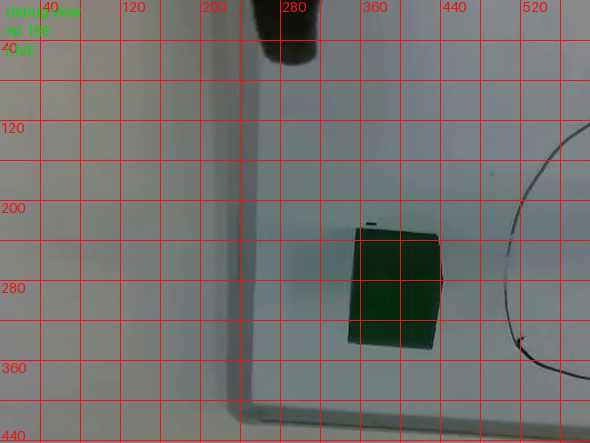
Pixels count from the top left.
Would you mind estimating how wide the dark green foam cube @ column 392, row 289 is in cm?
I'd say 5.1 cm.
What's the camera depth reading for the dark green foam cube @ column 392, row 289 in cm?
41.4 cm or so.
